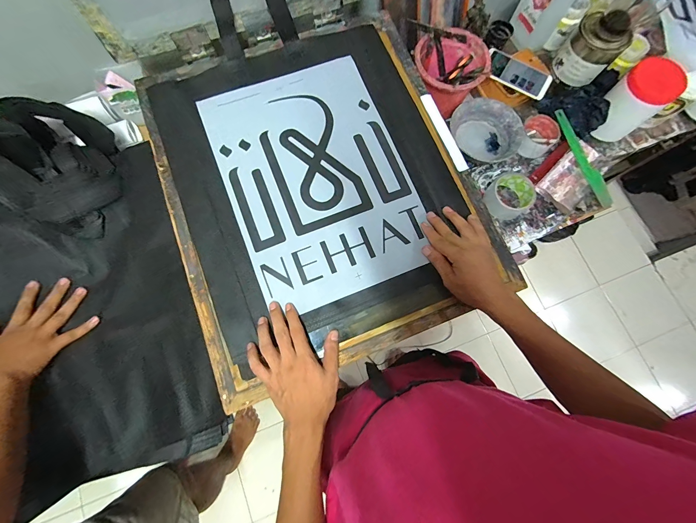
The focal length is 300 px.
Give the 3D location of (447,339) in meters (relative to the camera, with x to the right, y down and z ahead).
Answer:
(0.427, 0.335, 1.294)

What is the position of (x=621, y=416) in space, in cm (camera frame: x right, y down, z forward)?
(31.1, 17.6, 34.3)

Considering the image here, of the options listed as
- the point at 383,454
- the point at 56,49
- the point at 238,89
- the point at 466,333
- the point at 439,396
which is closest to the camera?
the point at 383,454

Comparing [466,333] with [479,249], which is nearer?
[479,249]

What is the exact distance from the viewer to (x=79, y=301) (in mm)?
552

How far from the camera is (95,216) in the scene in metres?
0.56

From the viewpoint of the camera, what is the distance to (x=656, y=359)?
132.2 cm

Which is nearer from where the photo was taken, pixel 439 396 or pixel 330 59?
pixel 439 396

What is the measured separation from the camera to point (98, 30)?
0.47 metres

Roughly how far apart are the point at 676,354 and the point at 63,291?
2.12 meters

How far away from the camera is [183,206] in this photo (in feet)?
1.63

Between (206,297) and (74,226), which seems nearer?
(206,297)

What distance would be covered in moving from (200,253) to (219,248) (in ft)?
0.10

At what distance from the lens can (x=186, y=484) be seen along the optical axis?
2.653ft

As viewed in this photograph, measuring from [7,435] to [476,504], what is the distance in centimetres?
57.8

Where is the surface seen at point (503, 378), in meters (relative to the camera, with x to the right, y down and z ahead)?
(0.624, 0.468, 1.206)

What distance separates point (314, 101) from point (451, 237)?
348 mm

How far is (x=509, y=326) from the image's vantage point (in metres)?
0.42

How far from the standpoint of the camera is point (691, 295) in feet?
4.58

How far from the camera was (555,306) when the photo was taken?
1423mm

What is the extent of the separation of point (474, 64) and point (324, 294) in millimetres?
595

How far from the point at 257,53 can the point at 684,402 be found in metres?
1.99

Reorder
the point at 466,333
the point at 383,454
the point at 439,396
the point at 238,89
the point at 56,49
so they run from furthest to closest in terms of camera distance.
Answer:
the point at 466,333, the point at 56,49, the point at 238,89, the point at 439,396, the point at 383,454
